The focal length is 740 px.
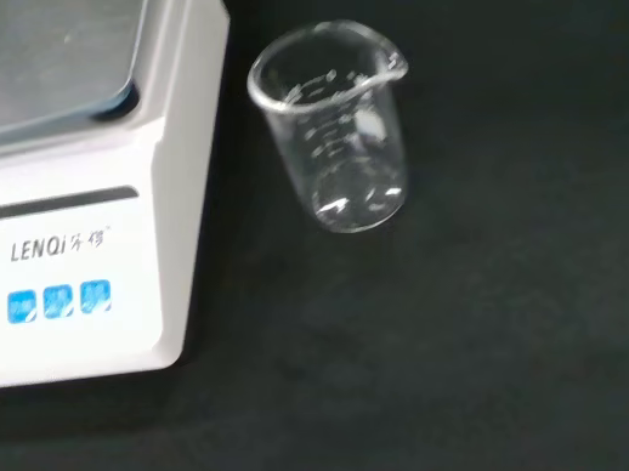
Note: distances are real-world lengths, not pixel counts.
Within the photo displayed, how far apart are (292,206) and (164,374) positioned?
95 millimetres

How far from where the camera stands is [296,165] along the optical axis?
295 mm

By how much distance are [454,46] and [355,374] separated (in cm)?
19.2

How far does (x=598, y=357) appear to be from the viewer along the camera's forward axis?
0.867ft

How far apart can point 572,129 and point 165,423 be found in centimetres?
21.4

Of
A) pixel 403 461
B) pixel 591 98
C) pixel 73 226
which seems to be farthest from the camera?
pixel 591 98

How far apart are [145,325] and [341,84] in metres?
0.128

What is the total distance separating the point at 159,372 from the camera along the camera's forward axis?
0.997 feet

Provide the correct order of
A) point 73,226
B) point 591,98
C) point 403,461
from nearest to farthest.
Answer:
point 403,461 → point 73,226 → point 591,98

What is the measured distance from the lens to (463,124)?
349 millimetres

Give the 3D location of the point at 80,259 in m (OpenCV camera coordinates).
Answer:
(-0.093, 0.009, 0.295)

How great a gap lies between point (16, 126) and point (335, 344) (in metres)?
0.159

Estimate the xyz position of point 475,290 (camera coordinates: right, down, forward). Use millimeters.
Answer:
(63, 22, 292)

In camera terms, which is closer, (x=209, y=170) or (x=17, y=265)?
(x=17, y=265)

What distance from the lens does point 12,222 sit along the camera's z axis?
0.996ft

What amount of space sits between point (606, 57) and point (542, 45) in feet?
0.103

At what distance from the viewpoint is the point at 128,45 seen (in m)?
0.328

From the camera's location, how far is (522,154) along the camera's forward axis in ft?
1.080

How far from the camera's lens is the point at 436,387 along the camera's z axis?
27.1 centimetres

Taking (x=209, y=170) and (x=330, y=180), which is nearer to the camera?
(x=330, y=180)

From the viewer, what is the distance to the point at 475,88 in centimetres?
36.2

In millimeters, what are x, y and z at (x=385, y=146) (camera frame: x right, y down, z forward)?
(29, -37, 302)
